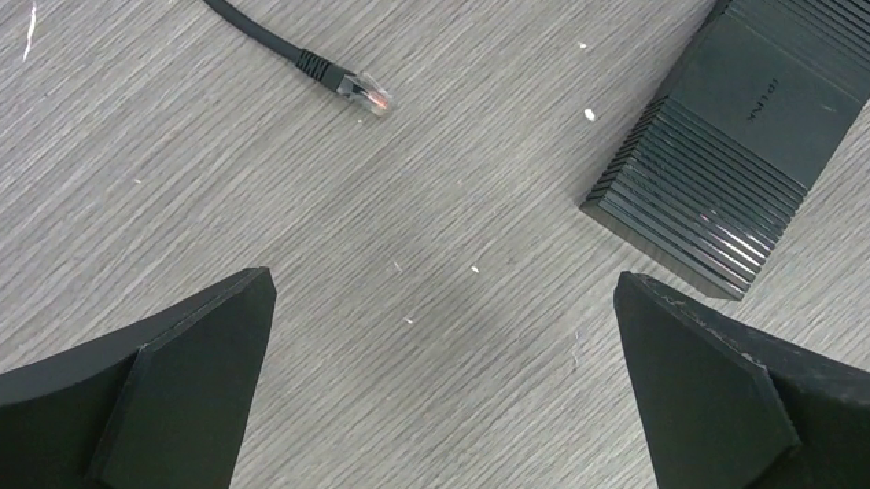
- How far is the black power adapter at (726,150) displaced sideways from the gripper fingers in centimetres? Reply in plain English.
- It's 10.6cm to the right.
- What's the remaining forward stroke to the black power adapter in centimetres? Reply in plain English.
- About 7.9cm along the axis.
